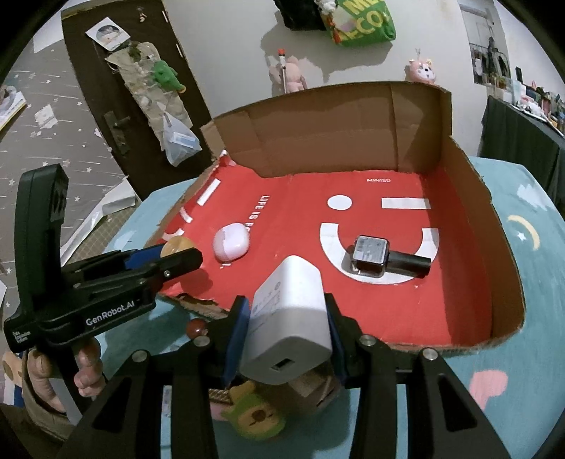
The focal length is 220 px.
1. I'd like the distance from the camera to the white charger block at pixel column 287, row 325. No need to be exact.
8 cm
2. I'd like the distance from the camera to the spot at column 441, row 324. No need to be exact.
13 cm
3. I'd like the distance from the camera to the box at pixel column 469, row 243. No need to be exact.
15 cm
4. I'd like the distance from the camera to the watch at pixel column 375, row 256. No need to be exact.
18 cm
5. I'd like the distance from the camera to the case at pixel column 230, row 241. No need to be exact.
25 cm
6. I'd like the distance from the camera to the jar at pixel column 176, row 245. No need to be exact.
18 cm
